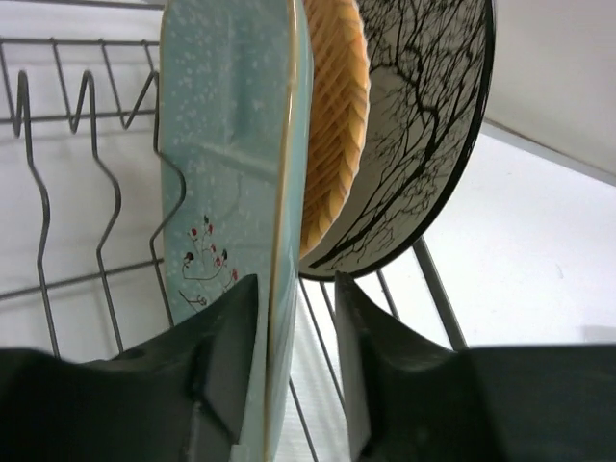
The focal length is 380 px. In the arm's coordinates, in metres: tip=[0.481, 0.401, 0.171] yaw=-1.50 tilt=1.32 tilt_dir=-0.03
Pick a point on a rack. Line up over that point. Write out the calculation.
Rack: pixel (82, 115)
Where the gripper would land: (236, 337)
Offset right in the picture ≈ -0.124 m
Offset up in the picture ≈ 0.146 m
Picture right, in the arm's axes = (cos(yaw), sin(yaw)) = (cos(-1.50), sin(-1.50)) = (0.071, -0.997)
Picture up, in the arm's axes = (-sin(yaw), cos(yaw)) = (0.997, 0.071)
Move = offset right × picture right + offset up × picture up = -0.124 × (0.071, -0.997) + 0.146 × (0.997, 0.071) = (0.137, 0.134) m
Goal = tip + move = (0.481, 0.401) + (0.137, 0.134) = (0.618, 0.535) m
Length of the move = √(0.137² + 0.134²) = 0.192 m
Lined up already (within 0.02 m)? 0.192 ≥ 0.02, so no
